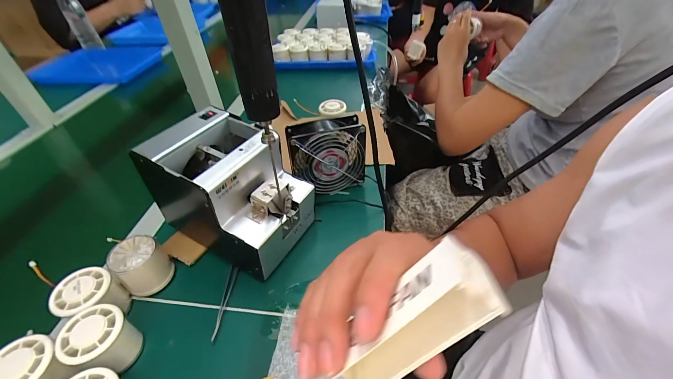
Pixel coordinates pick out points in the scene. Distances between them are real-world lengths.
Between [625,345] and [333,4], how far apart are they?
149.1 centimetres

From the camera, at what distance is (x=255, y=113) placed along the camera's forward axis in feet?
0.911

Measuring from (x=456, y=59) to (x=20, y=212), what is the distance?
1.168 metres

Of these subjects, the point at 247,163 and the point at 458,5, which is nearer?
the point at 247,163

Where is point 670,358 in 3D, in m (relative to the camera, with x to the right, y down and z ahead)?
(0.189, 0.096, 0.170)

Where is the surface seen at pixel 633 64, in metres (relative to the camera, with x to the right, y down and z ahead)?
(0.446, -0.187, 0.450)

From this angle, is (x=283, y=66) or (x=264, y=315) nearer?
(x=264, y=315)

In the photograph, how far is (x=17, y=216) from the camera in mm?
771

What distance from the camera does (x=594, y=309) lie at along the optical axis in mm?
218

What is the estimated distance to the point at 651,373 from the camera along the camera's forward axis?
0.587 ft

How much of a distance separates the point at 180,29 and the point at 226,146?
24.0cm

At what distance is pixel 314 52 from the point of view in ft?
3.123

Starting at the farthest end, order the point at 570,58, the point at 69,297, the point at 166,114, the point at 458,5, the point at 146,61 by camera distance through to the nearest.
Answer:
the point at 458,5 → the point at 166,114 → the point at 146,61 → the point at 570,58 → the point at 69,297

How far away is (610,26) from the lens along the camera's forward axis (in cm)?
43.0

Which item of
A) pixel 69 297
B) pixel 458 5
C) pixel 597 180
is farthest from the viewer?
pixel 458 5

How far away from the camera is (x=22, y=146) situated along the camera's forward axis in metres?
0.701

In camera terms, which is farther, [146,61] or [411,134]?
[146,61]

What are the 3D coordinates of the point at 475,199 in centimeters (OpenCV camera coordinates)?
(35.1, 2.5, 75.7)

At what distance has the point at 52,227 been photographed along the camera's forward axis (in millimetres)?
832

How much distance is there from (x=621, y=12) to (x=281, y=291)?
0.609 meters

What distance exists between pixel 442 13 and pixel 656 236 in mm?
1770

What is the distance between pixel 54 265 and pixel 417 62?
1460 mm

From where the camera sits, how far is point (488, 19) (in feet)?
2.620
